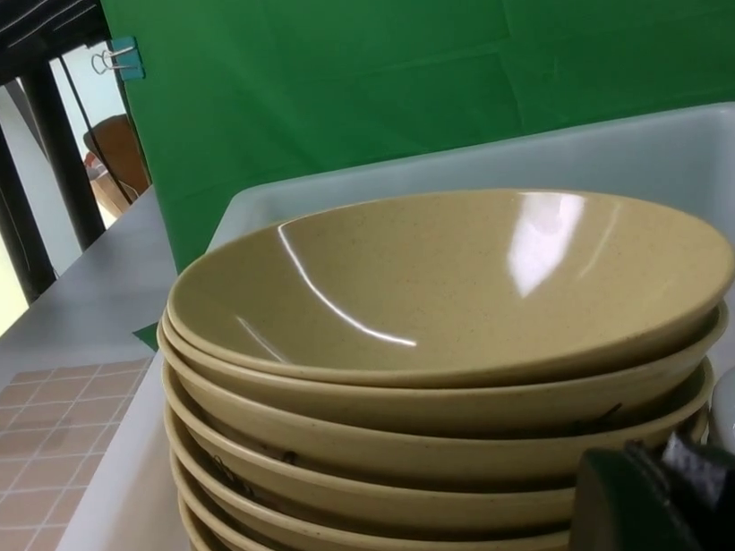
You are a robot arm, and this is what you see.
camera depth of the surface at (655, 73):
652 mm
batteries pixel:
no batteries in this image
range to the bowls at (446, 328):
399 mm
